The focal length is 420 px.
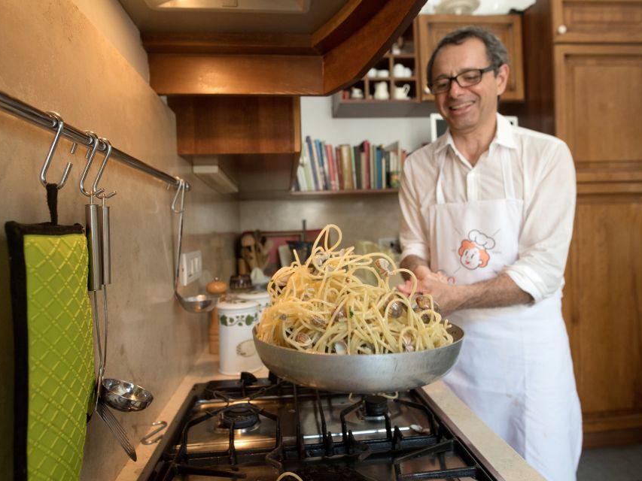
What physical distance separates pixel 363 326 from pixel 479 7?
7.70ft

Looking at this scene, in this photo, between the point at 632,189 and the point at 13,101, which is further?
the point at 632,189

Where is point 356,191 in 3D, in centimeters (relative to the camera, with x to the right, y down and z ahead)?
(20, -27, 229)

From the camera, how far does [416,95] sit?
2.26 metres

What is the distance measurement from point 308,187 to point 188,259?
1312mm

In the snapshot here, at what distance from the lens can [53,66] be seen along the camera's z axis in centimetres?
45

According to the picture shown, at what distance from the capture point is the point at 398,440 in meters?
0.66

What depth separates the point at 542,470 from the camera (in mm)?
1150

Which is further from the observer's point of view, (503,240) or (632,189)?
(632,189)

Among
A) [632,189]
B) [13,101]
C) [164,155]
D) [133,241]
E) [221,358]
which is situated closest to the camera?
[13,101]

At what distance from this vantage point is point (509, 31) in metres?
2.30

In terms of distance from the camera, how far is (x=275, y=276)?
707 millimetres

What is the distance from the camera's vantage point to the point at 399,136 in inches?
102

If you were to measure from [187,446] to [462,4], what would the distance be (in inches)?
95.1

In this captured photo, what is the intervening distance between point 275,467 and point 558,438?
3.28 ft

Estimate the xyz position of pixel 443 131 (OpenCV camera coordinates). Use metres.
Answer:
(0.67, -0.60, 2.27)

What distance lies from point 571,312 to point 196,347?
1.91 metres

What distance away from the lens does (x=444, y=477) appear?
56 centimetres

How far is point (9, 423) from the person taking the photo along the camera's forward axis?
1.18 feet

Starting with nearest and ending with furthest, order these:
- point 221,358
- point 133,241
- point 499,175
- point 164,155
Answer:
point 133,241 < point 164,155 < point 221,358 < point 499,175

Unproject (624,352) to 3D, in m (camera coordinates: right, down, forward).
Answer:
(1.60, 0.59, 2.17)

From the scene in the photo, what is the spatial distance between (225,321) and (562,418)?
1013 millimetres

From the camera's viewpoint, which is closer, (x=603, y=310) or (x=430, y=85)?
(x=430, y=85)
